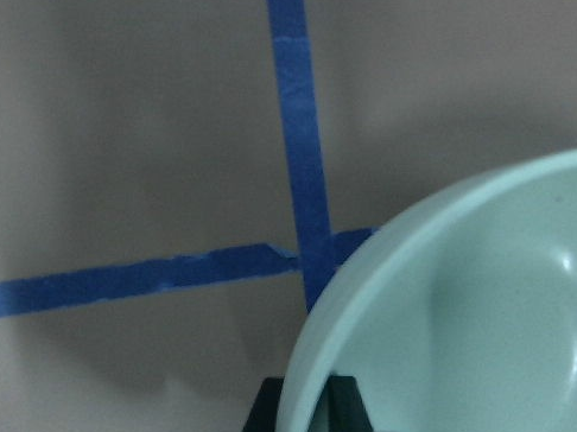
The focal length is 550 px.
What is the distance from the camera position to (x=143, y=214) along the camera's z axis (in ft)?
0.49

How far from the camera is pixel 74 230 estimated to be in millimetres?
147

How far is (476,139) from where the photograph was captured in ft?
0.53

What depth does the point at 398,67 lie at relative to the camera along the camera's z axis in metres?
0.16

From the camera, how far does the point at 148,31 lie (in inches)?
5.62

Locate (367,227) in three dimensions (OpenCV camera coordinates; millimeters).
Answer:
(23, 3, 161)

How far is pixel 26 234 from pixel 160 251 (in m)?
0.04

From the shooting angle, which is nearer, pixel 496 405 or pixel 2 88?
pixel 2 88

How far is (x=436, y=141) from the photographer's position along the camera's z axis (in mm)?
160

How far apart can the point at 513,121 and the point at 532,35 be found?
0.082 feet

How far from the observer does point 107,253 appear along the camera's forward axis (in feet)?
0.49

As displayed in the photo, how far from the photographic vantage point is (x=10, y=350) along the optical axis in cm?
14.8

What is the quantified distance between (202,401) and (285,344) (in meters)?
0.03

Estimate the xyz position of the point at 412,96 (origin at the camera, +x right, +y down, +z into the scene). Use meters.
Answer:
(0.035, -0.034, 0.157)

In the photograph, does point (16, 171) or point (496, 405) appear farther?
point (496, 405)

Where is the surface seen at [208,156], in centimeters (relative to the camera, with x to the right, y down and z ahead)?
(-2.2, -1.6, 15.0)

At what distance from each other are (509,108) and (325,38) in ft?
0.19

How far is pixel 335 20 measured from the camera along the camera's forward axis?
0.495 ft

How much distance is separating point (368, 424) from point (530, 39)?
0.12 metres

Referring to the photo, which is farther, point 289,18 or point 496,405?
point 496,405

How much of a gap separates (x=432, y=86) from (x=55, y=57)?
0.10 metres
